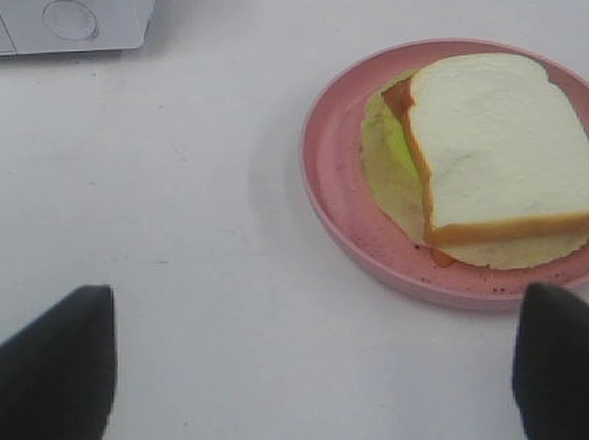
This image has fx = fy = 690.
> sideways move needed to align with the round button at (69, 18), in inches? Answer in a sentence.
The side offset from the fingertips to the round button at (69, 18) works out to 6.6 in left.
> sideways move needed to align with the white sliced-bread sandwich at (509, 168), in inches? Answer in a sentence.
The side offset from the fingertips to the white sliced-bread sandwich at (509, 168) works out to 4.6 in right.
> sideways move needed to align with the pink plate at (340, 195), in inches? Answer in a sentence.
The side offset from the fingertips to the pink plate at (340, 195) works out to 0.8 in right.
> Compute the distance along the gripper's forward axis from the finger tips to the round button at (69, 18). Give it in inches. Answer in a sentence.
In the pointing direction, the distance still to close between the jaws and the round button at (69, 18) is 15.6 in.
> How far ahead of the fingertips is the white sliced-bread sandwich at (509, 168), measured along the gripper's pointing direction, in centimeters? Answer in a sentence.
To be level with the white sliced-bread sandwich at (509, 168), the gripper must still advance 26.6 cm.
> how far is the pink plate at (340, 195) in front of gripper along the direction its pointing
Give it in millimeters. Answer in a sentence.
Along the tool axis, the pink plate at (340, 195) sits beyond the tool tip by 300 mm.
